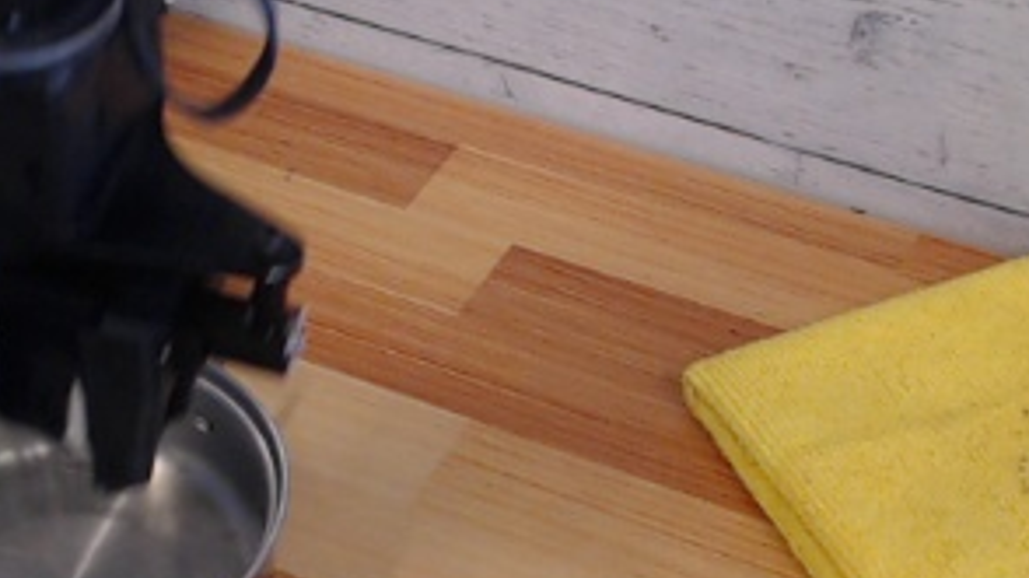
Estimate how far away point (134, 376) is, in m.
0.39
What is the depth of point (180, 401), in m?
0.42
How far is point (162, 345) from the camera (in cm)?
38.0
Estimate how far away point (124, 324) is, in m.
0.38
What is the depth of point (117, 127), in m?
0.38
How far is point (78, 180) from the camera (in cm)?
36.4
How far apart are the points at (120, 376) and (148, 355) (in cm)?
1.0
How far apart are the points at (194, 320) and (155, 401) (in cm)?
1.7
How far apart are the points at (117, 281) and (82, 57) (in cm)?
6.0
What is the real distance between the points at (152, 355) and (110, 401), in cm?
1.8
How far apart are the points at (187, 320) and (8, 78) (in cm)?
6.5
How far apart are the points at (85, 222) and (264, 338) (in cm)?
3.7
